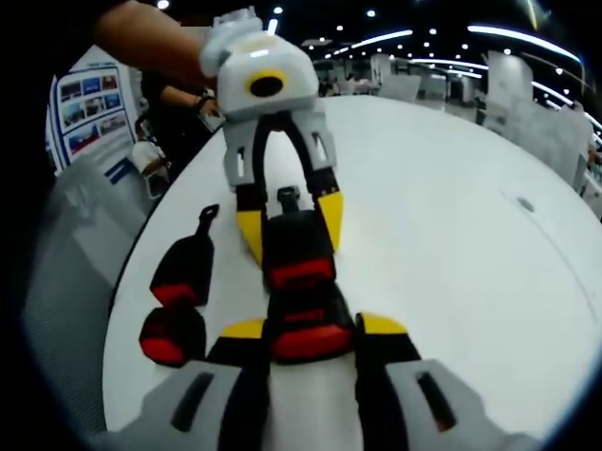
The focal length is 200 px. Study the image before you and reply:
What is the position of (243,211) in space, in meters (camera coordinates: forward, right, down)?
(0.159, -0.047, -0.012)

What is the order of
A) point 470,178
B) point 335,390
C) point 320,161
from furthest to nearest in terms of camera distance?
point 470,178
point 320,161
point 335,390

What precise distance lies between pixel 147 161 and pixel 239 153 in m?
1.711

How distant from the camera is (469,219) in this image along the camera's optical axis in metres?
0.172

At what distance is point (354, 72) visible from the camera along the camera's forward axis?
13.650 ft

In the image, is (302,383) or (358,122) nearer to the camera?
(302,383)

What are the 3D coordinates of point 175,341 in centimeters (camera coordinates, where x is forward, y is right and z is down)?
(9.5, -8.2, 7.3)

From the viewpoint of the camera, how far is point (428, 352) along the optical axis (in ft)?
0.299

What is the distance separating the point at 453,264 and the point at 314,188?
0.140 metres

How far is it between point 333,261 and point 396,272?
0.055 metres

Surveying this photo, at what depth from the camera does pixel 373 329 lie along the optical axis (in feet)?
0.275

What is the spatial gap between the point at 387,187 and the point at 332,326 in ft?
0.656

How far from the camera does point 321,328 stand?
96mm

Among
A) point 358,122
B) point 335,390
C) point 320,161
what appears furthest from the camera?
point 358,122

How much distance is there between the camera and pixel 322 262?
0.132m

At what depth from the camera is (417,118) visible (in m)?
0.579

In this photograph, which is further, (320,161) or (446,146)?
(446,146)

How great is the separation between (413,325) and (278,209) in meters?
0.182

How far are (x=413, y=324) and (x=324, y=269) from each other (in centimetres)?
7.5

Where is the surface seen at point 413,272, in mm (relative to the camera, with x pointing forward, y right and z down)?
(141, 91, 38)

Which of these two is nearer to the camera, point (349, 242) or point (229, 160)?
point (229, 160)

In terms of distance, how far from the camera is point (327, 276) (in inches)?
5.33

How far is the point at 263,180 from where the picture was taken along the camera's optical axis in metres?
0.172
